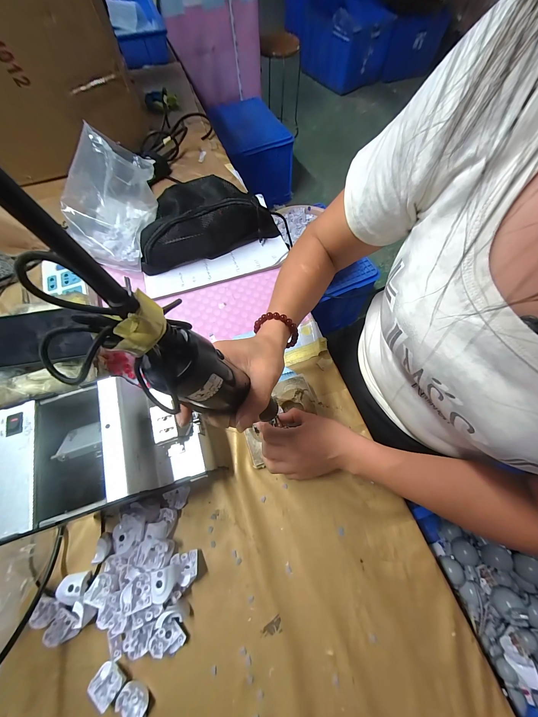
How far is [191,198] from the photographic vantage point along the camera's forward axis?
502mm

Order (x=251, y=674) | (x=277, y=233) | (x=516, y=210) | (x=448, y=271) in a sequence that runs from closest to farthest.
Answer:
(x=516, y=210) → (x=448, y=271) → (x=251, y=674) → (x=277, y=233)

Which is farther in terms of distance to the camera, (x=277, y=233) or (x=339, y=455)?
(x=277, y=233)

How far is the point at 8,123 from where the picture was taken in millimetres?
617

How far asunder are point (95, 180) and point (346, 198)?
0.522 metres

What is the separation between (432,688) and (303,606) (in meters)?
0.168

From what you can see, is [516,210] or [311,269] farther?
[311,269]

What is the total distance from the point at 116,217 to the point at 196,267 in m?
0.219

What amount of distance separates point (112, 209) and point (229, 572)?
27.85 inches

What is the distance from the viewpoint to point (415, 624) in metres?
0.309

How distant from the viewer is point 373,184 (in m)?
0.239

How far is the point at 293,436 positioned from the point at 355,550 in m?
0.184

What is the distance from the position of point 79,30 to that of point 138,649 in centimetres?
111.2

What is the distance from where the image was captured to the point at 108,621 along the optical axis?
0.295 meters

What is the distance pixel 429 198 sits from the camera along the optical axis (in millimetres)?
205

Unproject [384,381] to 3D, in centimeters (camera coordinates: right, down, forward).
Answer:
(15.4, 3.0, 33.3)

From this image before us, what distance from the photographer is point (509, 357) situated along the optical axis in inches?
6.81

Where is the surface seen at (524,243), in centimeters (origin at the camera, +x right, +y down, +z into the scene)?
(16.2, -7.3, 15.9)

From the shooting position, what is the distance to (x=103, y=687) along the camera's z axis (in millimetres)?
284

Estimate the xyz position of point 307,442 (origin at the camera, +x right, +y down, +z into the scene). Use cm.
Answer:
(4.6, 10.1, 30.2)

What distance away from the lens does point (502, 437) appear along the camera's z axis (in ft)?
0.604

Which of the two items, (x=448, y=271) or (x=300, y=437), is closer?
(x=448, y=271)

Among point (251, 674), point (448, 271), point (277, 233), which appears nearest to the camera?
point (448, 271)
